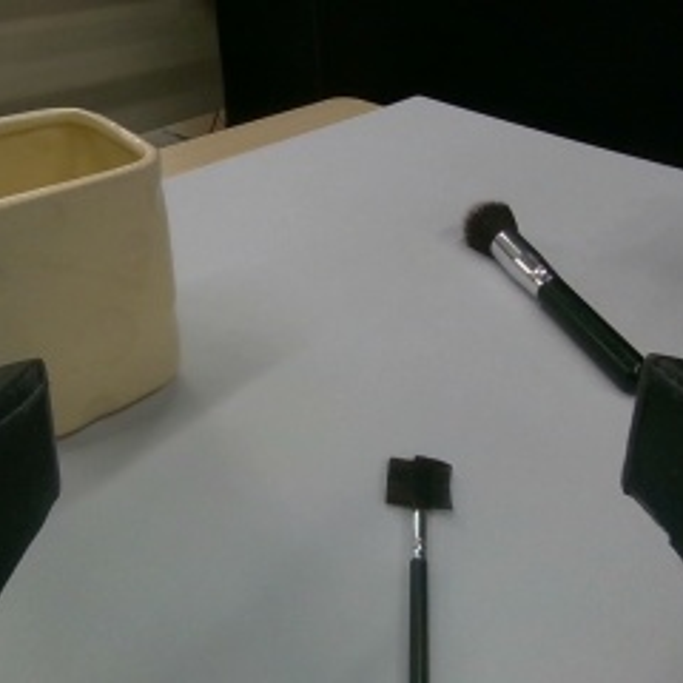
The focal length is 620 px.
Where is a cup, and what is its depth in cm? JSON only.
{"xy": [66, 226], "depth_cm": 20.5}
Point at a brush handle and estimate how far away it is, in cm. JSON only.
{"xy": [613, 351], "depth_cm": 29.1}
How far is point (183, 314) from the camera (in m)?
0.332
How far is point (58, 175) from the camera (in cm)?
27.2
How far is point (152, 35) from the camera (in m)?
1.644
